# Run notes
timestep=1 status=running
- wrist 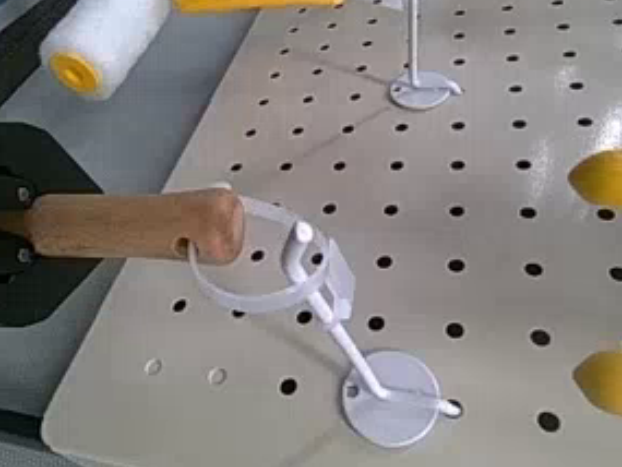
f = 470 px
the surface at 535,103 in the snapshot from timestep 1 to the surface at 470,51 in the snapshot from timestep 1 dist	6.2 centimeters
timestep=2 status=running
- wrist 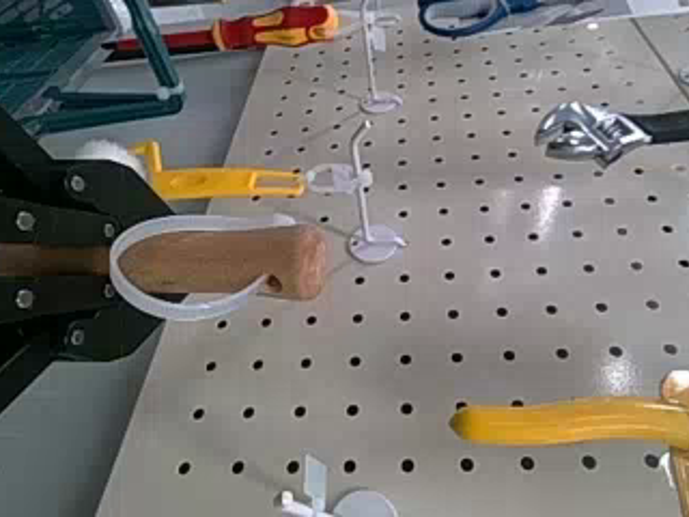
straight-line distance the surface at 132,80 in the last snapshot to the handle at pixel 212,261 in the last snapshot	58.5 centimeters
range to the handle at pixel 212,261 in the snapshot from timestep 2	10.9 centimeters
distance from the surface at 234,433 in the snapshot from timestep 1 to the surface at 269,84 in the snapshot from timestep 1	21.7 centimeters
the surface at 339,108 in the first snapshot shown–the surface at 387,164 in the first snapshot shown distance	5.7 centimeters
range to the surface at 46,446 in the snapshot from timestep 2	29.9 centimeters
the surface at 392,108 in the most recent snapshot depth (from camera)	42.1 centimeters
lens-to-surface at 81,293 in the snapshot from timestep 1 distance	26.4 centimeters
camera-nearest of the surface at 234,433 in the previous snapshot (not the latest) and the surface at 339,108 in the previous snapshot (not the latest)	the surface at 234,433 in the previous snapshot (not the latest)
